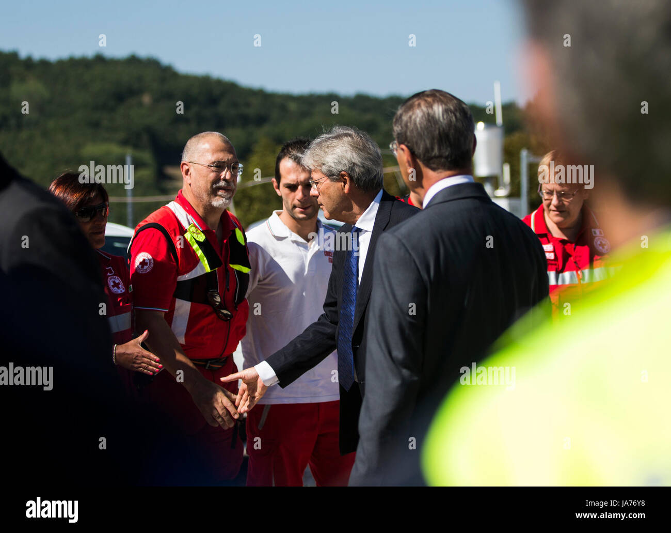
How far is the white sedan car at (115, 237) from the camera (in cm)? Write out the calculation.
Edge pixels: (121, 224), (112, 254)
Physical size: about 27.5 cm
Apparent size = sqrt((121 - 112)^2 + (254 - 224)^2) = 31 px
Focal length: about 640 px
Depth = focal length * physical size / apparent size = 640 * 27.5 / 31 = 567.7 cm
